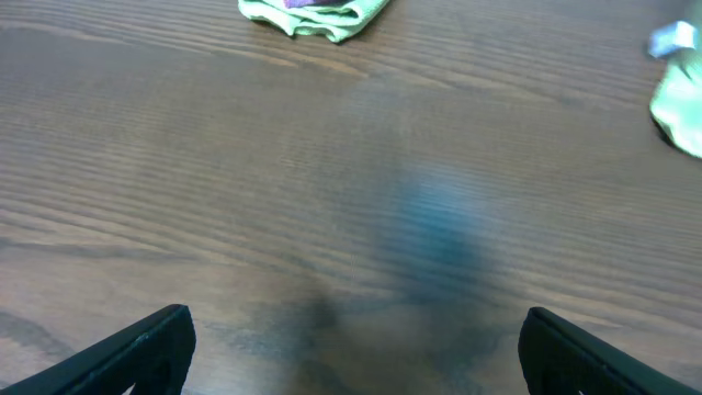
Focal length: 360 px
So how far away from us is the cloth at (337, 21) in this picture (cm)? Answer: 30.1
So how far away from us is the small white tag in this picture (cm)? Answer: 34.6
Side of the cloth at (337, 21) with respect to the end effector: left or right? Answer: left
Need to know: does aligning with the small white tag require a leftward move of the jaws? Answer yes or no. Answer: No
